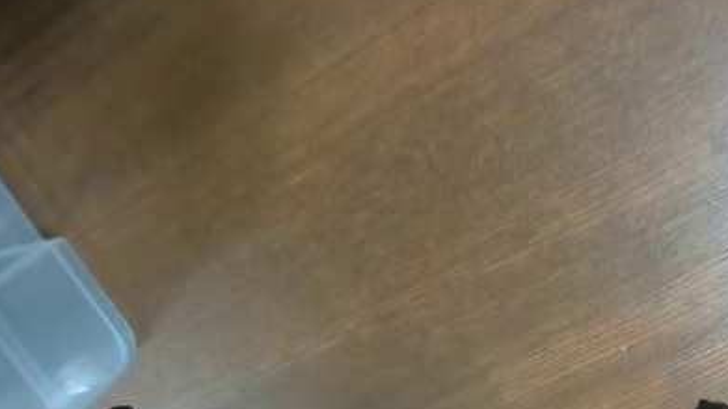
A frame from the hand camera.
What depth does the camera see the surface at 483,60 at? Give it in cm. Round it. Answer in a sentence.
The distance from the camera to the surface at 483,60 is 24 centimeters.
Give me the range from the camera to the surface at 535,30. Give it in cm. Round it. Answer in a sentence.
From the lens, the surface at 535,30 is about 23 centimeters away.
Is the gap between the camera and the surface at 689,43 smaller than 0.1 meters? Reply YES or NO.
NO
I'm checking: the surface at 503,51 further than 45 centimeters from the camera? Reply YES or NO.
NO
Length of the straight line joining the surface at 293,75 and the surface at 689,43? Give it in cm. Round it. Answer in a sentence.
The straight-line distance between the surface at 293,75 and the surface at 689,43 is 16 centimeters.
